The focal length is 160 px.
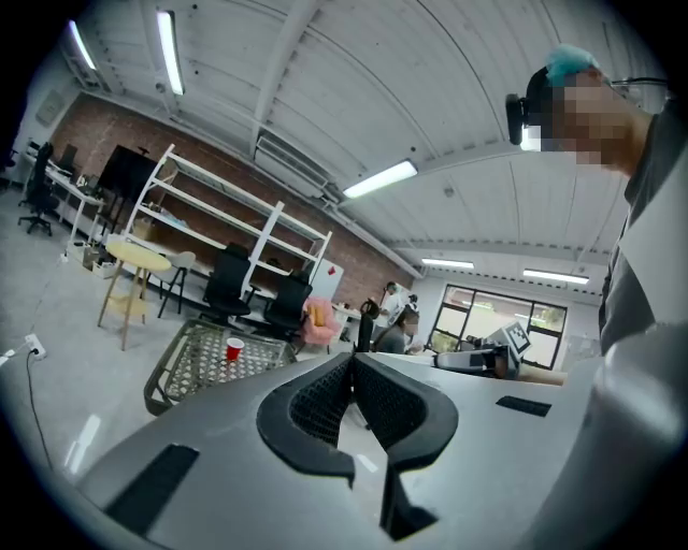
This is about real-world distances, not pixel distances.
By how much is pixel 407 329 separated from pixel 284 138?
2881 millimetres

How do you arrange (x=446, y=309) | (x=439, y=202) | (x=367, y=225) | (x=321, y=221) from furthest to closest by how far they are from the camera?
(x=446, y=309)
(x=367, y=225)
(x=321, y=221)
(x=439, y=202)

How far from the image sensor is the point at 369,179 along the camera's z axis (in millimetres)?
1877

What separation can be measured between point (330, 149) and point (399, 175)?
3.882 feet

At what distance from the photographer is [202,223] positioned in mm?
2178

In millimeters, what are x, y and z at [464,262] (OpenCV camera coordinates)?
(2368, -220, 2834)

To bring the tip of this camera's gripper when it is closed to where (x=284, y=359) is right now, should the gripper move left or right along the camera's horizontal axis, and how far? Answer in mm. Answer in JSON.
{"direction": "left", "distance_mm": 357}

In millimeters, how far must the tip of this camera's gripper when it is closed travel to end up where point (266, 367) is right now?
793

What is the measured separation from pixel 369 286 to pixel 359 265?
0.68m

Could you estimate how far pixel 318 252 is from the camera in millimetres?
2960

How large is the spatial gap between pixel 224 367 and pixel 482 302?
5.45 meters

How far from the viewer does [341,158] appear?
214.6 centimetres

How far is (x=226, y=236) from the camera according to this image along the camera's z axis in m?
2.45

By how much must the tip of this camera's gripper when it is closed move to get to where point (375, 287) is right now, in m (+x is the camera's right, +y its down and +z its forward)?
(0.823, 0.340, 4.462)

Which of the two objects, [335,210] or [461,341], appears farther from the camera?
[461,341]

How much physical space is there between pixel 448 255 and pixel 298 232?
3638 mm

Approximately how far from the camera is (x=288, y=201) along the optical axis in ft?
9.79

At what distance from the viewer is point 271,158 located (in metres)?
2.18

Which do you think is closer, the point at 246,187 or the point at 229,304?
the point at 229,304

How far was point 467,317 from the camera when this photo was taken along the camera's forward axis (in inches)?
156.24

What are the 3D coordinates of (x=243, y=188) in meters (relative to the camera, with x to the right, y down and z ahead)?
(-1.879, -1.557, 2.475)

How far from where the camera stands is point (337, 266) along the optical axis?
3.08 meters

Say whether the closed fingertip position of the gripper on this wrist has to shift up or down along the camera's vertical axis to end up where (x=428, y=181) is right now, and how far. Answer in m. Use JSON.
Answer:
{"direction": "up", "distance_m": 1.331}

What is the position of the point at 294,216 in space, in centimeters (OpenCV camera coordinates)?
(-105.8, -115.5, 308.8)

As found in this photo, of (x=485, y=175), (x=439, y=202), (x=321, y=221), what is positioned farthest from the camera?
(x=321, y=221)

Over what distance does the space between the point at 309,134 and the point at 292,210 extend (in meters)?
1.49

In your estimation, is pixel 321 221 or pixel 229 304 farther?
pixel 321 221
